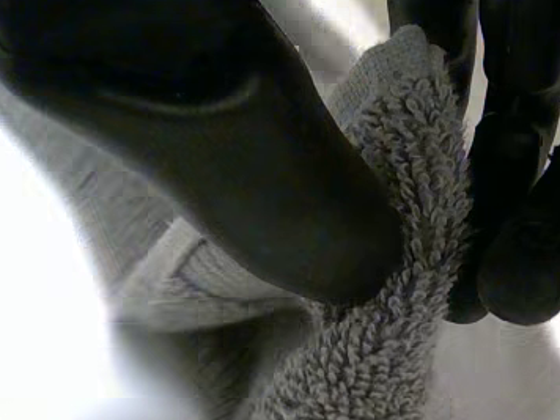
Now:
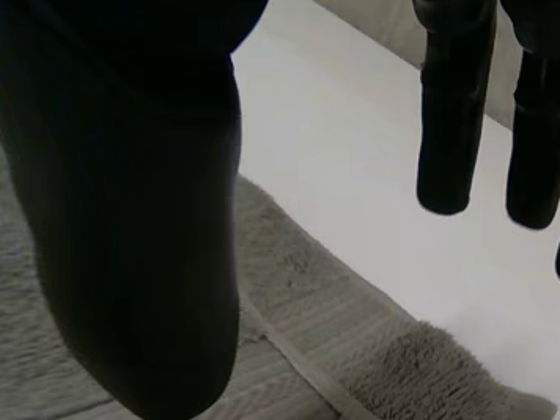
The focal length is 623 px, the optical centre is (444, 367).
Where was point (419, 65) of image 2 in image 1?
hidden
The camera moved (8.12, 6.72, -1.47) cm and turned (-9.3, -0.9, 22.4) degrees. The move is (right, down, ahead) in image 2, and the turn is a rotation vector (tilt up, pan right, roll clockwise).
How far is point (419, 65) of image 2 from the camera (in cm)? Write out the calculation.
Match in image 1: hidden, so can't triangulate
Depth: about 61.2 cm
